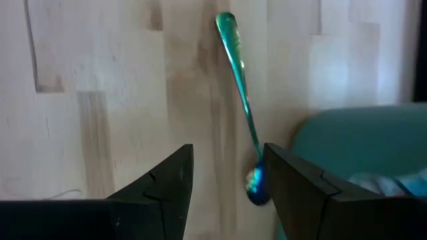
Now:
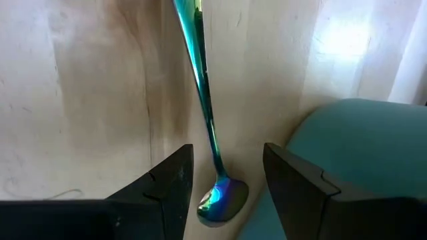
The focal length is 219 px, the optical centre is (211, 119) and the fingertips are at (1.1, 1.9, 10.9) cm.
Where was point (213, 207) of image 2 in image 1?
[256, 187]
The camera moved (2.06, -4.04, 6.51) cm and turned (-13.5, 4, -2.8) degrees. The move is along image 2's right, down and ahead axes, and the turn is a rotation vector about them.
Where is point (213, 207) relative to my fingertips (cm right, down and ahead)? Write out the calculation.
In image 1: (256, 187)
Lens distortion: small
Without the rotation = (256, 187) rotated by (13.5, -4, 2.8) degrees = (237, 135)
Disparity in y = 135 - 207 = -72 px
Pixels from centre = 135 - 119 = 16 px
Depth = (focal length * move down - pixels from centre * move ahead) / disparity = (219 * (-4.04) - 16 * 6.51) / (-72) = (-884.76 - 104.16) / (-72) = -988.92 / (-72) = 13.7 cm
Right of the camera = (x - centre x) * depth / focal length = (213 - 211) * 13.7 / 219 = 0.1 cm
Down from the camera = (y - centre y) * depth / focal length = (207 - 119) * 13.7 / 219 = 5.5 cm
Offset = (right, down, depth) - fingertips = (0.1, 5.5, 13.7) - (1.1, 1.9, 10.9) = (-1.0, 3.6, 2.8) cm
Between the fingers? no
